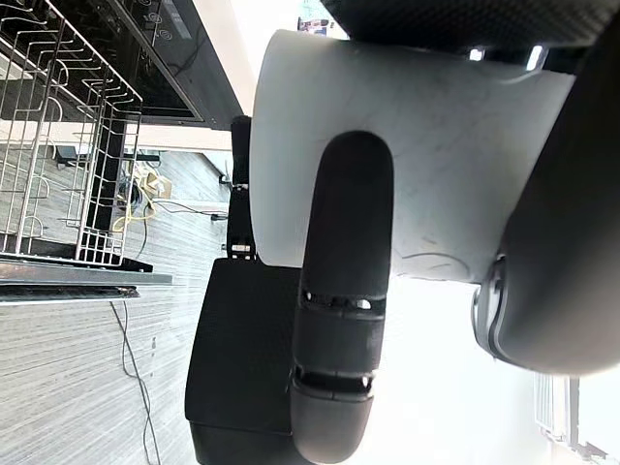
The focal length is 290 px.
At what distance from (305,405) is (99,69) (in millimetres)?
625

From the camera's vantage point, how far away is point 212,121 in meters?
0.572

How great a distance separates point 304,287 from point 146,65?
554 millimetres

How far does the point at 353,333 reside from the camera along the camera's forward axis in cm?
6.5

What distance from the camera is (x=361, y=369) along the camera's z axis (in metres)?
0.061

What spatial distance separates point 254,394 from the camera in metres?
0.148

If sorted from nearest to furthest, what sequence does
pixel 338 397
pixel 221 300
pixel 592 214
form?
1. pixel 592 214
2. pixel 338 397
3. pixel 221 300

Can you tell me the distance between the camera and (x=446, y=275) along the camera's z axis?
6.2 centimetres

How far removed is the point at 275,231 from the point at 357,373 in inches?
1.37

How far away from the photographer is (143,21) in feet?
1.149

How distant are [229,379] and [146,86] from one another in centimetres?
56.0

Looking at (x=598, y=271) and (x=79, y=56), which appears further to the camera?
(x=79, y=56)

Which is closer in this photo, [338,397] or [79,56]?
[338,397]

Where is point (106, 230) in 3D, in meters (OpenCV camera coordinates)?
(-0.431, -0.032, 0.571)

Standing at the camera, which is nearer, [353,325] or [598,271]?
[598,271]

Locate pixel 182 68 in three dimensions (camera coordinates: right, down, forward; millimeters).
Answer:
(-208, -261, 425)

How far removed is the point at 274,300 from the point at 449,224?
0.434 ft

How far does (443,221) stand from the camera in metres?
0.056

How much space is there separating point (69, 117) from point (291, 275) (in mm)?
677

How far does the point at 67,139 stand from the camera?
0.652m

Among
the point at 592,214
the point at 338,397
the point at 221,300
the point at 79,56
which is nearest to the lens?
the point at 592,214

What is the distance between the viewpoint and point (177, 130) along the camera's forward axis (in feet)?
2.096

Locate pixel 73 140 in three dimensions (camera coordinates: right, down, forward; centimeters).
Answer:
(-57.1, -23.9, 65.4)
